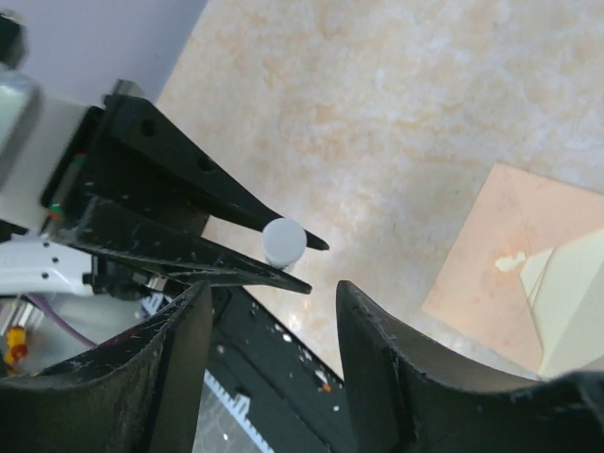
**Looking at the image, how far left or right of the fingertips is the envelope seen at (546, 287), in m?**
0.234 m right.

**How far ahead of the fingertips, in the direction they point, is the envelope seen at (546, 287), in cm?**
~10.8 cm.

